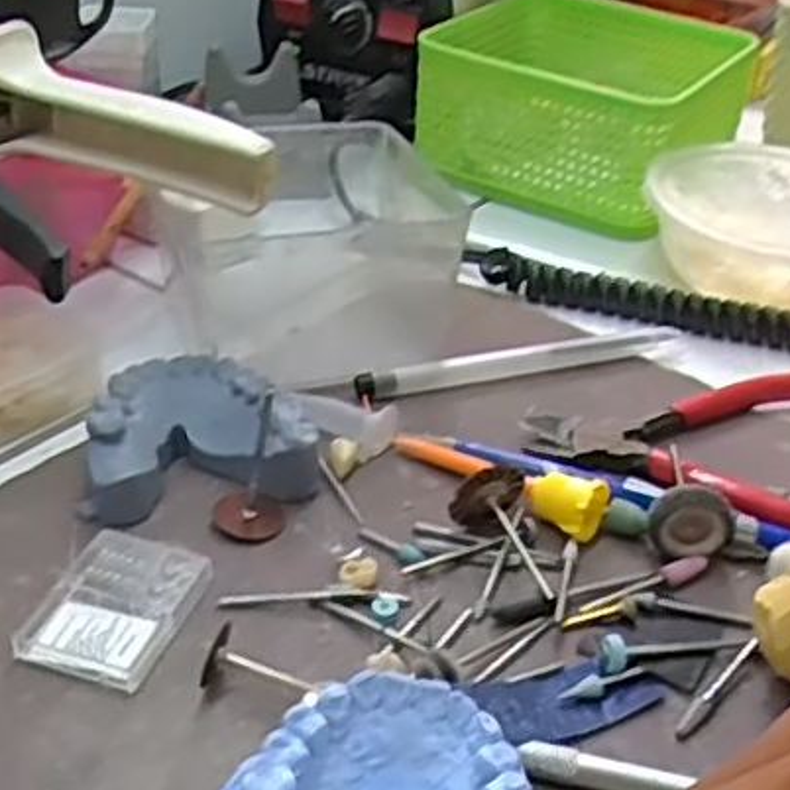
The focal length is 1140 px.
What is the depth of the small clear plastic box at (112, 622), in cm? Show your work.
Edge pixels: (12, 654), (210, 562)
True size ≈ 5.7 cm
Size in the image = sqrt((210 - 12)^2 + (654 - 562)^2) = 218 px
Distance = focal length * true size / size in the image = 1140 * 5.7 / 218 = 29.8 cm
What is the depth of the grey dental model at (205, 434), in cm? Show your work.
Edge pixels: (86, 440), (318, 440)
True size ≈ 7.1 cm
Size in the image = 318 - 86 = 232 px
Distance = focal length * true size / size in the image = 1140 * 7.1 / 232 = 34.9 cm
